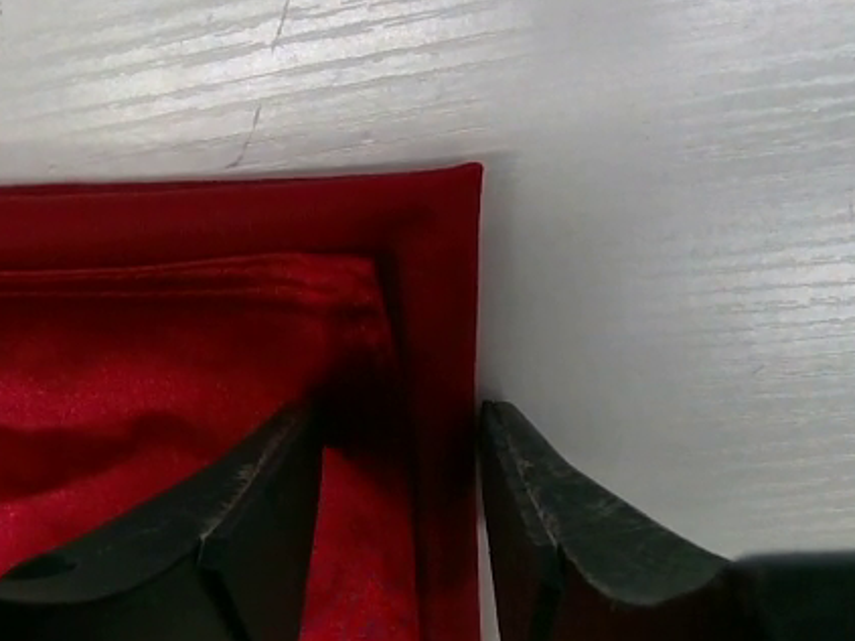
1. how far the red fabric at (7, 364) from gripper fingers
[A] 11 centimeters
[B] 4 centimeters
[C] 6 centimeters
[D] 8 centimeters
D
